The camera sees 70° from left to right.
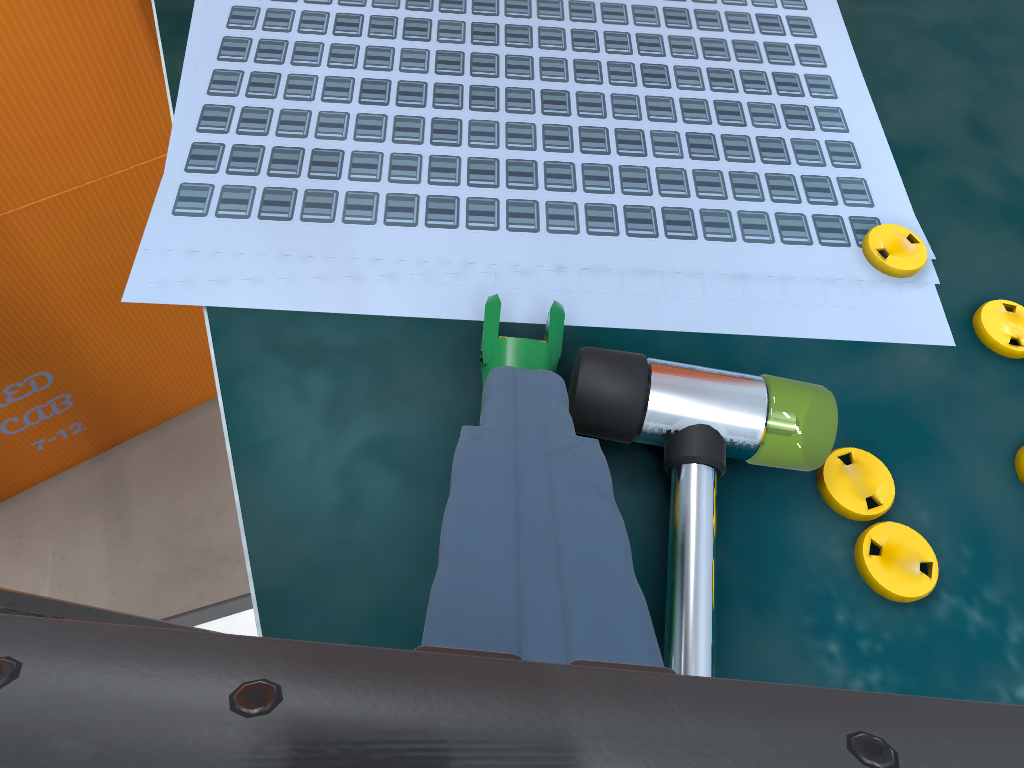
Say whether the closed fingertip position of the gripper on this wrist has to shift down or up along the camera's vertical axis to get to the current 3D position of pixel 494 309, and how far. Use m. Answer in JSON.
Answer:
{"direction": "up", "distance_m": 0.032}

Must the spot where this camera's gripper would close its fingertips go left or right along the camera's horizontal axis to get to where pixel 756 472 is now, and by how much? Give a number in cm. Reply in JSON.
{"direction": "right", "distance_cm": 7.8}

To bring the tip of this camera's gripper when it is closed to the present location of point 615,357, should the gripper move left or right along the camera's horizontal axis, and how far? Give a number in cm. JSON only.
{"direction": "right", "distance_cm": 2.9}

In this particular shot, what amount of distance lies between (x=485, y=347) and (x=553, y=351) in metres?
0.02

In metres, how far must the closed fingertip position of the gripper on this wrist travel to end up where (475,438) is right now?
0.06

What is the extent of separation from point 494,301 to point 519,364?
0.03 m

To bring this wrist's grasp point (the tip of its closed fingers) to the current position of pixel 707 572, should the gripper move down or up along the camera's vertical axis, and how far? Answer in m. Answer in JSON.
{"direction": "down", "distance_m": 0.046}

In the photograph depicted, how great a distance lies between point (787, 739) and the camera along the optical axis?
0.07m

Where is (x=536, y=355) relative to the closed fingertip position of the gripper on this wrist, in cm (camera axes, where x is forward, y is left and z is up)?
(2.3, -0.5, 1.6)

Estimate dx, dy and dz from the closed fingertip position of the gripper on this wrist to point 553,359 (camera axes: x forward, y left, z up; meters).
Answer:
(0.027, -0.011, 0.015)

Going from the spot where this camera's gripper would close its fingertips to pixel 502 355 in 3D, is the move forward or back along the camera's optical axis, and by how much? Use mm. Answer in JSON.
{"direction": "forward", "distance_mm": 23}

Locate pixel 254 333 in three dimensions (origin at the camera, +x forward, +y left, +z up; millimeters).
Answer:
(255, 89, 18)

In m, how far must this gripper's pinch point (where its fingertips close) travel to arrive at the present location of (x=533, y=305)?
0.07

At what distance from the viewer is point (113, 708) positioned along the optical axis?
0.07 metres

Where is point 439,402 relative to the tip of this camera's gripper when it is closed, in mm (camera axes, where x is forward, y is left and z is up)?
(39, 27, 1)

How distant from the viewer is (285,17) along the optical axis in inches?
13.34

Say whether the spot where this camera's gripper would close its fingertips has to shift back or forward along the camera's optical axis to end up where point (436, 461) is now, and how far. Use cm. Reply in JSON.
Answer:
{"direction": "forward", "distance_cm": 2.8}

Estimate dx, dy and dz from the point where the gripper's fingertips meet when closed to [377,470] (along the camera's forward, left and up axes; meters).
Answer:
(0.025, 0.046, -0.021)

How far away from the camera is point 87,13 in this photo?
58.3cm

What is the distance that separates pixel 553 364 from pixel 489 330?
24 mm
